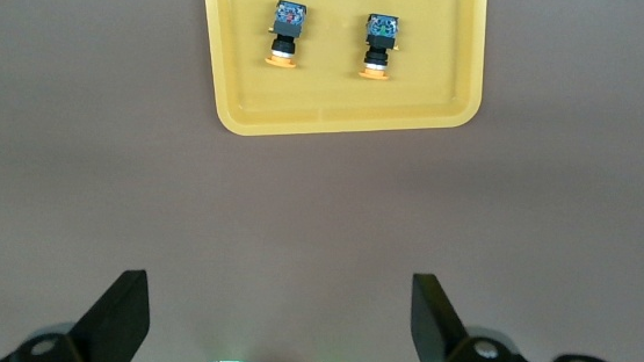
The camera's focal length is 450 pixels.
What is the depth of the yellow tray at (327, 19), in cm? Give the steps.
Real span ≈ 33.5 cm
Edge pixels: (207, 24), (486, 13)
Span in pixels = √((486 - 207)² + (24 - 13)²) = 279 px
Distance from the camera = focal length · real span / span in pixels = 450 · 33.5 / 279 = 54.0 cm
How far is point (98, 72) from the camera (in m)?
0.581
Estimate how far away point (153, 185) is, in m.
0.622
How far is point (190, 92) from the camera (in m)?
0.588
